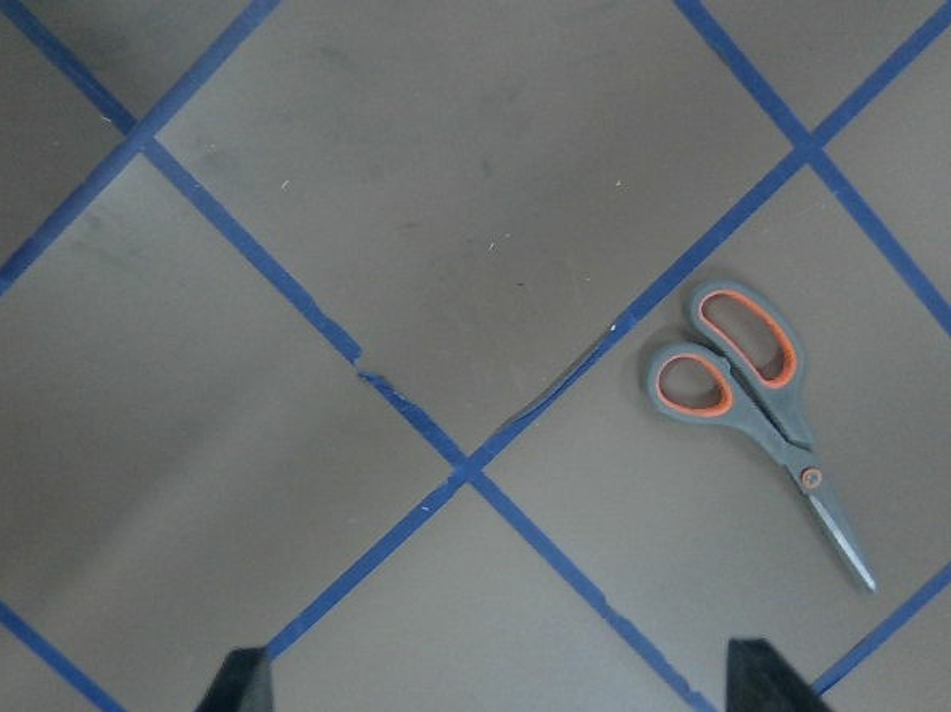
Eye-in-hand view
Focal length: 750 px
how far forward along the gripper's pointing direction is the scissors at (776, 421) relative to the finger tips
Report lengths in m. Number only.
0.240
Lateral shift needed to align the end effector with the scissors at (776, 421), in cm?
16.4 to the right
